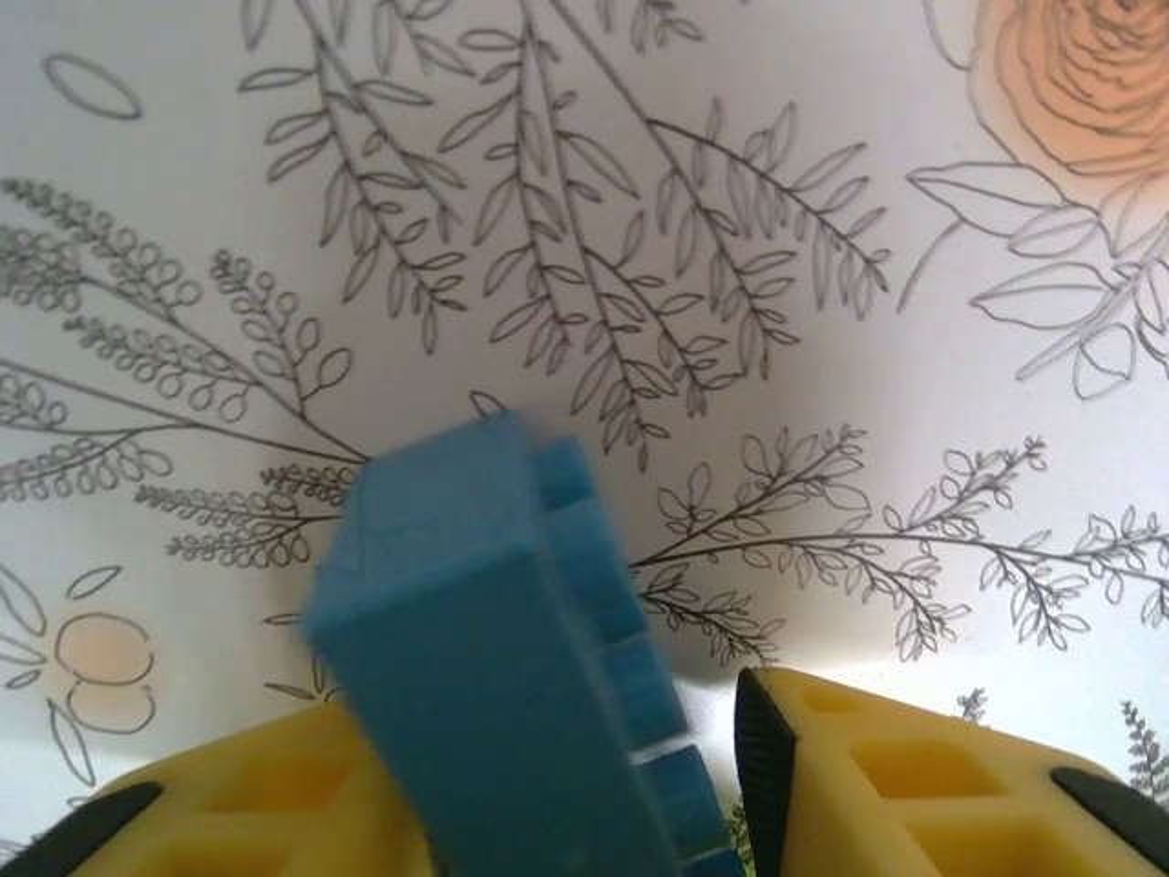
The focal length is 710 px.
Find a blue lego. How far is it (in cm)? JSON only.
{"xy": [477, 620], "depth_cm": 5.6}
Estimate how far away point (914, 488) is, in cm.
9.2
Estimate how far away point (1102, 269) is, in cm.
8.5
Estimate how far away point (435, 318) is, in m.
0.076
